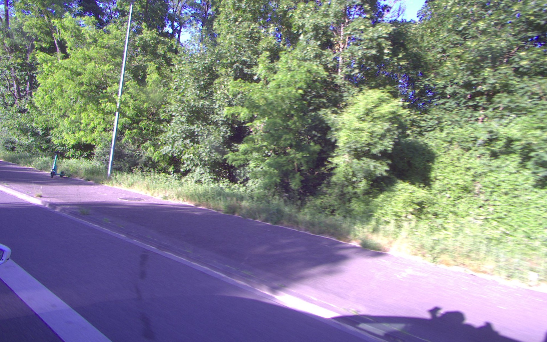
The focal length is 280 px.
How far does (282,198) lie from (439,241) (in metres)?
4.79

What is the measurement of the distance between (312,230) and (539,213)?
596cm

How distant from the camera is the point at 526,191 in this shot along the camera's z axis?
795cm

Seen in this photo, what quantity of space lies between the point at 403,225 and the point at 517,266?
8.06 feet

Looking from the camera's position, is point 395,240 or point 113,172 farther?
point 113,172

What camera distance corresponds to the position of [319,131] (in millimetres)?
9367

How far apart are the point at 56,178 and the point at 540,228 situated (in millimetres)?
18171

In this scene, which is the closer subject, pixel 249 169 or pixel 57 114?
pixel 249 169

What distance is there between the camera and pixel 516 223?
675 centimetres

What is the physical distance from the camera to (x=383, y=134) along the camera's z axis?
7.71 metres

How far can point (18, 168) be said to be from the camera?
16.6 m

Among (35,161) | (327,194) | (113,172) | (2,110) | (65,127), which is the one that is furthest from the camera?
(2,110)

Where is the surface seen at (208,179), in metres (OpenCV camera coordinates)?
(-2.73, 0.06, 11.60)

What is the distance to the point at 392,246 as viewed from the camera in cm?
643

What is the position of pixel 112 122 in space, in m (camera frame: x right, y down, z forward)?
(-8.52, -2.83, 14.73)

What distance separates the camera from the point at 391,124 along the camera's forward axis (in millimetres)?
7817

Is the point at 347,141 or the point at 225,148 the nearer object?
the point at 347,141

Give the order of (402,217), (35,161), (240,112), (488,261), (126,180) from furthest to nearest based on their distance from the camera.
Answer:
(35,161), (126,180), (240,112), (402,217), (488,261)

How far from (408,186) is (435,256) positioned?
3.30m

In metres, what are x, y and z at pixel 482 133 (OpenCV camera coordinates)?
(7.14, -1.51, 9.68)

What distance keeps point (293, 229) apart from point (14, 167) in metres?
18.1

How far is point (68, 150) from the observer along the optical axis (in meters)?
19.1

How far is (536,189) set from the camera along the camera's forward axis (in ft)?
24.9
